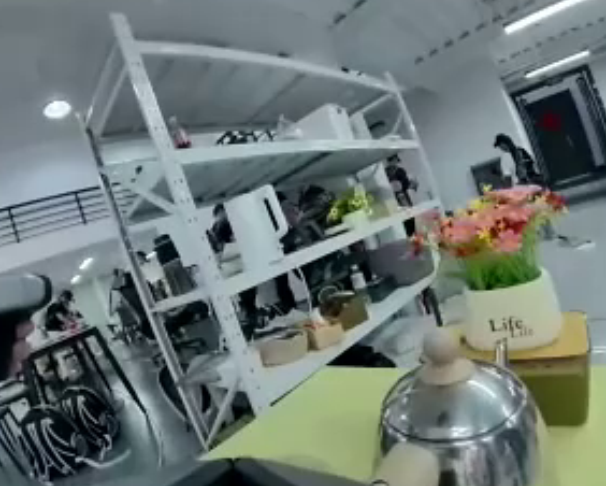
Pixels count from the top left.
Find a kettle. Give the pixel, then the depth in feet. (458,431), 0.5 ft
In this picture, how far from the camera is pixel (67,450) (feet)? 4.1 ft
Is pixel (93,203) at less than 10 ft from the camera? no
